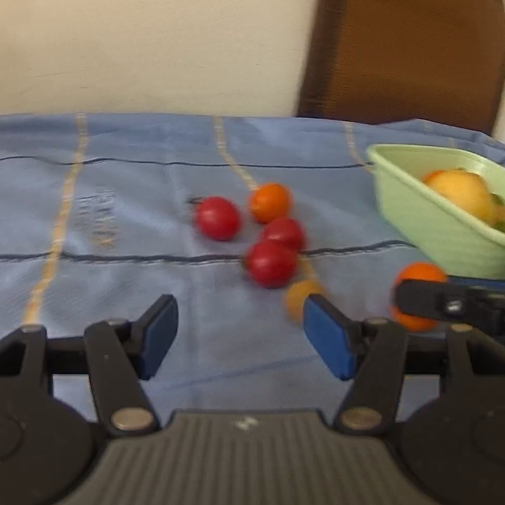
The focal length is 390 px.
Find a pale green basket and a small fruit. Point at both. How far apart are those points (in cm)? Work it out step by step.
Pale green basket: at (455, 239), depth ~ 23.9 cm
Small fruit: at (270, 201), depth ~ 28.0 cm
Gap across the image ~ 12.9 cm
Depth gap = 28.0 - 23.9 = 4.1 cm
Straight-line distance = sqrt(gap across the image**2 + depth gap**2) = sqrt(12.9**2 + 4.1**2) = 13.5 cm
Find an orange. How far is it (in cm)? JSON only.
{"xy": [420, 267], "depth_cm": 20.0}
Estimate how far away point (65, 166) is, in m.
0.331
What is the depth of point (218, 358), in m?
0.173
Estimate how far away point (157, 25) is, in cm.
39.5
